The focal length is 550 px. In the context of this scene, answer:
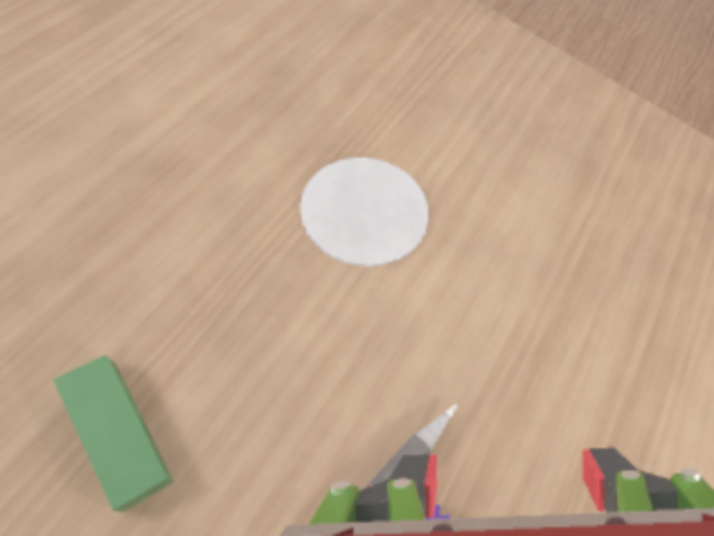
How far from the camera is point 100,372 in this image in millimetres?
357

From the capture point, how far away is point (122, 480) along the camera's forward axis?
33.2 cm

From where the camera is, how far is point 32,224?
41.6 cm

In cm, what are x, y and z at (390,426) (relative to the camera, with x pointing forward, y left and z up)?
(36.5, -2.7, -10.2)

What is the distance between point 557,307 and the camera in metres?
0.41

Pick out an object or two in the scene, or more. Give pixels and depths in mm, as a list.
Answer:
- block (113, 433): 342 mm
- coaster (363, 212): 430 mm

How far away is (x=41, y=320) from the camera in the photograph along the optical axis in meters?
0.39

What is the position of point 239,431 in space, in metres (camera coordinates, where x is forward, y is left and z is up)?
(0.362, 0.063, -0.098)

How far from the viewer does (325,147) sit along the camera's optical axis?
460 mm

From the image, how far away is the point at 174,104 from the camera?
468mm

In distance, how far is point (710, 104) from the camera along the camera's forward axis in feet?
4.91
